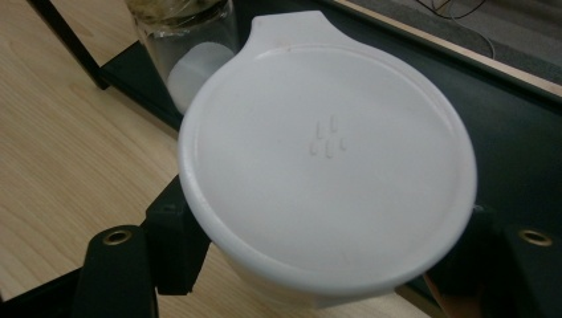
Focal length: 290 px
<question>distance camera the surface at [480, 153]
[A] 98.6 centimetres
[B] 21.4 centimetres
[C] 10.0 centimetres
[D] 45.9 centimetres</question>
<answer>B</answer>
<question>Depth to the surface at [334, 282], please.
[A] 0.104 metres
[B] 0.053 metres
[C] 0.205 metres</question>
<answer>B</answer>
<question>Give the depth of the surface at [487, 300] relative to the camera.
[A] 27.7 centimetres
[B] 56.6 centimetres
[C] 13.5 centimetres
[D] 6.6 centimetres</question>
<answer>D</answer>
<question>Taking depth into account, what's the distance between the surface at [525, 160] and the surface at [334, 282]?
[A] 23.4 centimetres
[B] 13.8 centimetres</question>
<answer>A</answer>
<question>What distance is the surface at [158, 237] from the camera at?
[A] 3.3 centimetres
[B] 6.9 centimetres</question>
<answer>B</answer>
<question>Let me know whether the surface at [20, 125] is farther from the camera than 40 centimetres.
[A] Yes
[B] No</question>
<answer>B</answer>
